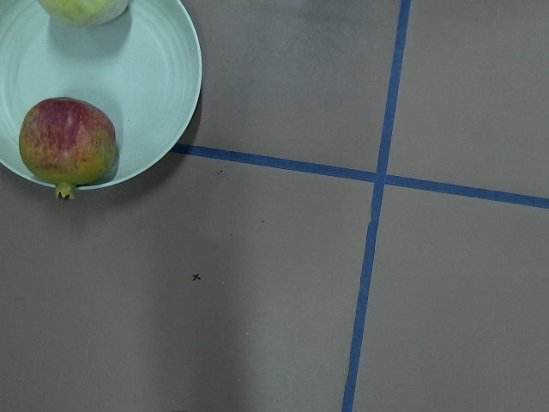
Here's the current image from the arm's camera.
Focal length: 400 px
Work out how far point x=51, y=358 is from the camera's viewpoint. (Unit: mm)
384 millimeters
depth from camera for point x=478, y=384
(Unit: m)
0.390 meters
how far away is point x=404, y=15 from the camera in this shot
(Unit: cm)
40.5 centimeters
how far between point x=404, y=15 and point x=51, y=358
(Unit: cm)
49.1 centimeters
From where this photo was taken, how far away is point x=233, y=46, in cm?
39.9 centimeters
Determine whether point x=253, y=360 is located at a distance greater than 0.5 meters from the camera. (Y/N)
N
